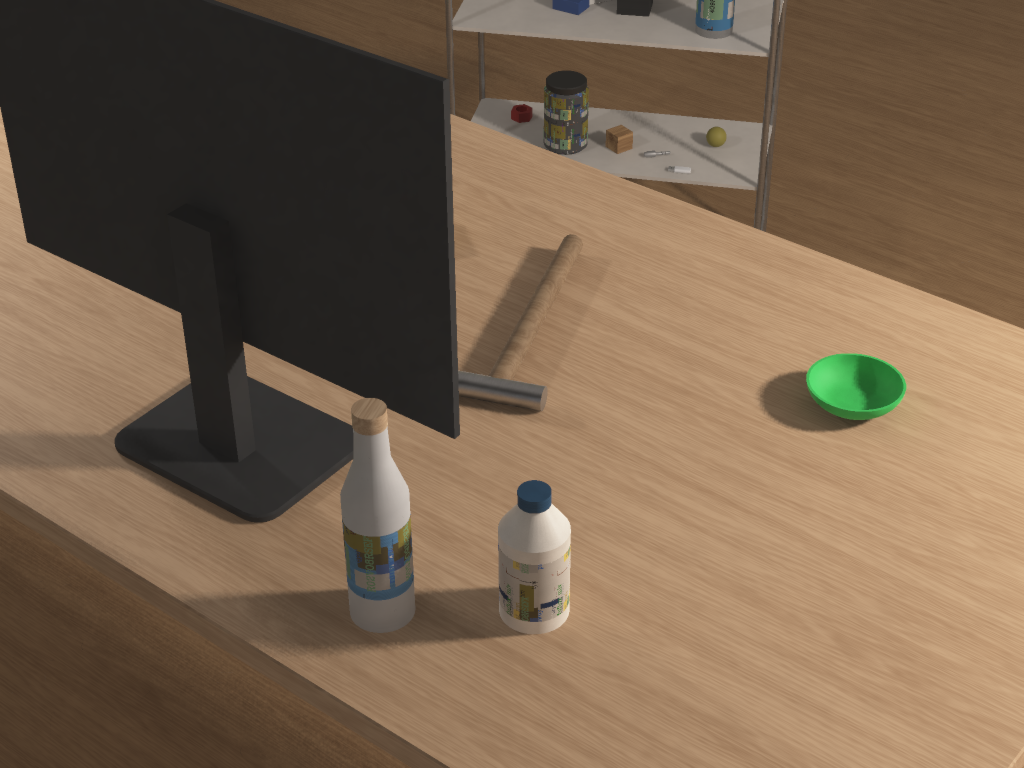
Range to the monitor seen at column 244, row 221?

1.62 m.

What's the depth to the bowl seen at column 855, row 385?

1.88 m.

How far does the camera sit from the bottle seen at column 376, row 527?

1.52 m.

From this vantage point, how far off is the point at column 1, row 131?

2.36 m.

